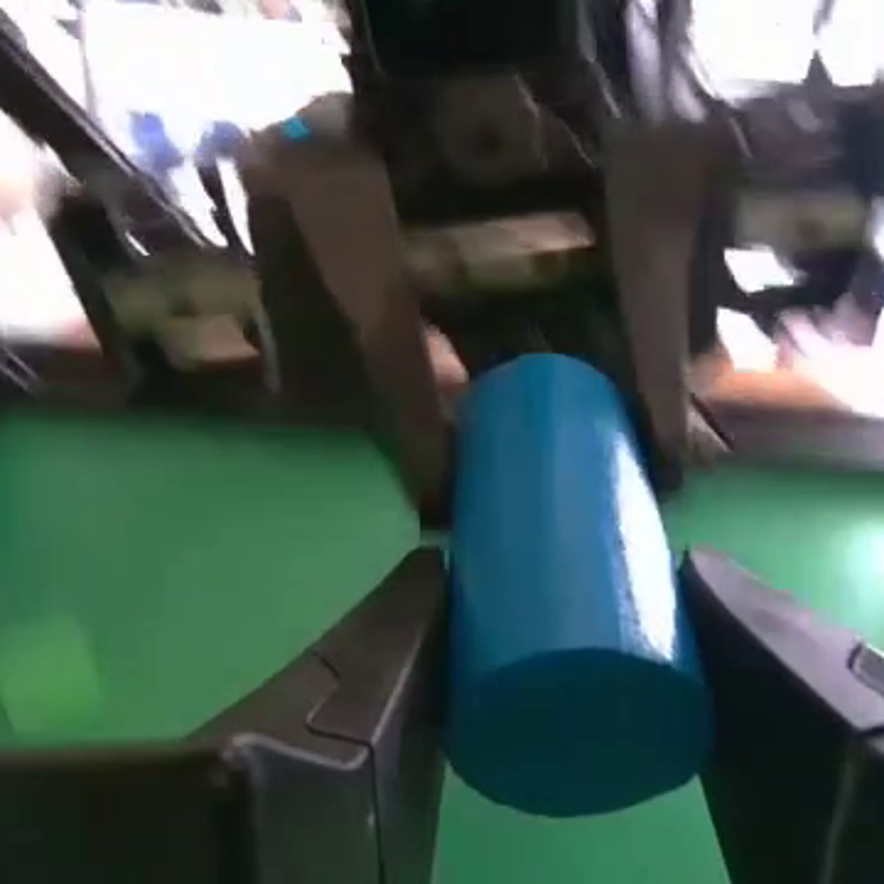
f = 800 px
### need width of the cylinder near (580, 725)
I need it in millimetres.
25 mm

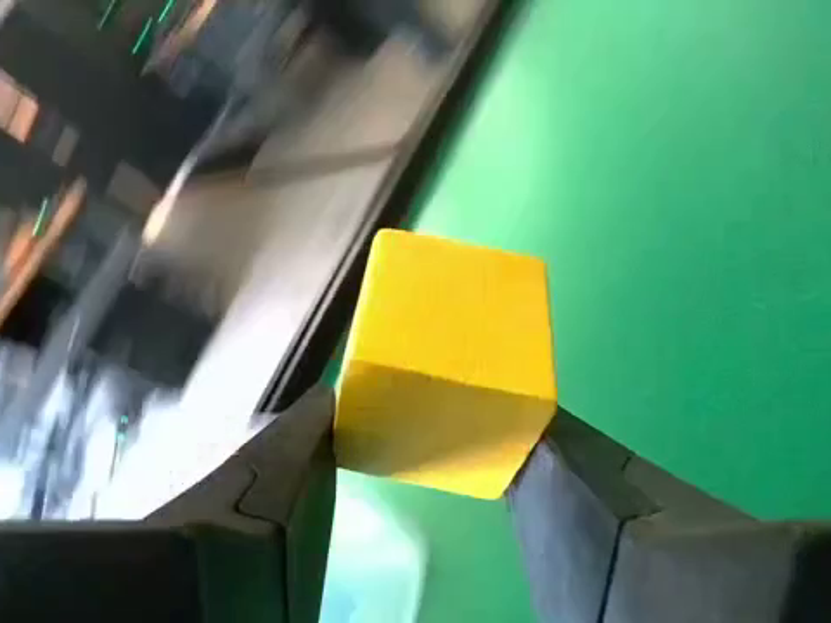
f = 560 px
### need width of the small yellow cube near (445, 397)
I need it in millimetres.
29 mm

